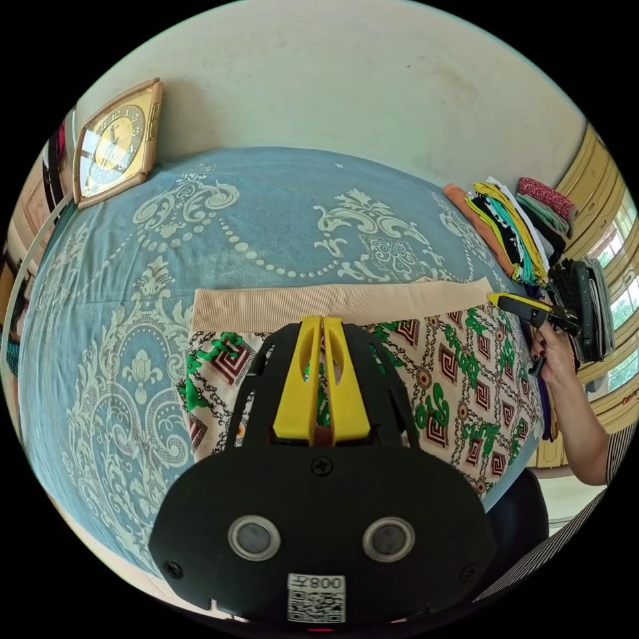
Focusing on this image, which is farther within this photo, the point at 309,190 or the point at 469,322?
the point at 309,190

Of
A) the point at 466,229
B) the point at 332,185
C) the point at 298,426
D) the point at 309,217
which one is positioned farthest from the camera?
the point at 466,229

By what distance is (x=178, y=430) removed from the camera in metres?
0.14

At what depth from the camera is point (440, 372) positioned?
0.730 feet

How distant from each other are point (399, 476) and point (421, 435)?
7.40 inches

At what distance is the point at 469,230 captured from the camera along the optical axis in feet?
1.58

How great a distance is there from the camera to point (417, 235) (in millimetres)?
361

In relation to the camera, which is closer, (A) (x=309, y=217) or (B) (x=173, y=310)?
(B) (x=173, y=310)

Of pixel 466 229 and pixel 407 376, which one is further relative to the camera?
pixel 466 229

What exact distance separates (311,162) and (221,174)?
0.24 metres

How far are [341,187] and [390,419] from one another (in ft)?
1.57

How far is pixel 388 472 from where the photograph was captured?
0.144 ft

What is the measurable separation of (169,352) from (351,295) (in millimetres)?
237

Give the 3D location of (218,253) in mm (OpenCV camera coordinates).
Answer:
(-149, -105, 239)

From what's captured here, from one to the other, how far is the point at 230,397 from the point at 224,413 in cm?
1.7

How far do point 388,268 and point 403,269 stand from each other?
34 mm

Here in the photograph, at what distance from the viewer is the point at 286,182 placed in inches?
13.42

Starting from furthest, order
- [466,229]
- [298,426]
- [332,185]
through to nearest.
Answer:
1. [466,229]
2. [332,185]
3. [298,426]

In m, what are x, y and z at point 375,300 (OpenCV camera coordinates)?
(0.076, -0.034, 0.249)

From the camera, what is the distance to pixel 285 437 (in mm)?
61

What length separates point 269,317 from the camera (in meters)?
0.20

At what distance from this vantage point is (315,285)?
9.75 inches

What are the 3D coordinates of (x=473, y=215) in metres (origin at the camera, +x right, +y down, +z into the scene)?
(0.564, -0.404, 0.479)
